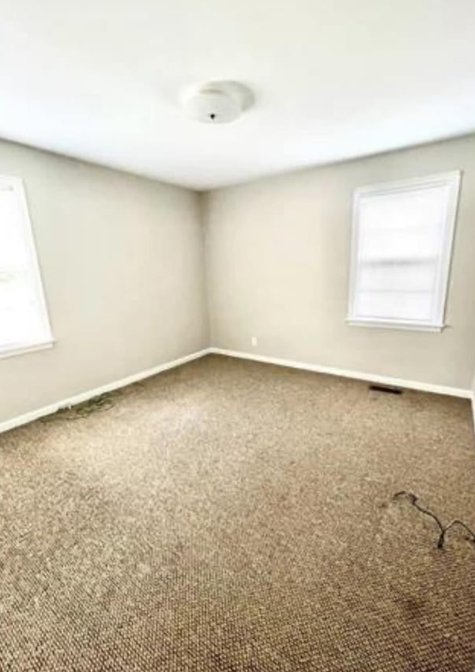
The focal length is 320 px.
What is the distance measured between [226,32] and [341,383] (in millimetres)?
3070

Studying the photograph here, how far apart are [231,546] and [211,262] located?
3660 millimetres

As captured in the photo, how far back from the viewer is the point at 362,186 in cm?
330

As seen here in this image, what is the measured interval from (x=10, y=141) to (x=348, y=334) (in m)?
3.61

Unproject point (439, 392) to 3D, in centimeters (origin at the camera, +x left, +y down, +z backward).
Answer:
(-200, 56, -323)

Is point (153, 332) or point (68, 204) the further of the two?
point (153, 332)

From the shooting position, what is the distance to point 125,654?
1.12m

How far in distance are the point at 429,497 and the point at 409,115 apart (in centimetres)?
254

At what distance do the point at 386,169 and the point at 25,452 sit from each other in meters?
4.00

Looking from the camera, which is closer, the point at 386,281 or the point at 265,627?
the point at 265,627

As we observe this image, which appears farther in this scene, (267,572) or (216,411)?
(216,411)

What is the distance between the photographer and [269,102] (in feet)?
6.84

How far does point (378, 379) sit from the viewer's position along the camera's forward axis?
3.56 meters

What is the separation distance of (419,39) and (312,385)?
2778 millimetres

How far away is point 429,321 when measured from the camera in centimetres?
316

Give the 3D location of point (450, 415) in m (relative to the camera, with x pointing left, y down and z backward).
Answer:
(-1.82, 0.68, -2.78)

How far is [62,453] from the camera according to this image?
239 centimetres

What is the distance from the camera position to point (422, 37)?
1529 mm

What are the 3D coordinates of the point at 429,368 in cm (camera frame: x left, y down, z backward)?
(-192, 33, -325)

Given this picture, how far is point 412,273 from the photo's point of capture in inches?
126

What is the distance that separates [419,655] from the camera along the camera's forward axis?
3.64 feet

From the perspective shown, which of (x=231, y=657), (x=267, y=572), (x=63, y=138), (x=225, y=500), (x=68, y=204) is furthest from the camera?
(x=68, y=204)

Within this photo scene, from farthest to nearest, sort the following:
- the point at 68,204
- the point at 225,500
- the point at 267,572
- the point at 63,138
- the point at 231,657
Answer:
the point at 68,204 → the point at 63,138 → the point at 225,500 → the point at 267,572 → the point at 231,657
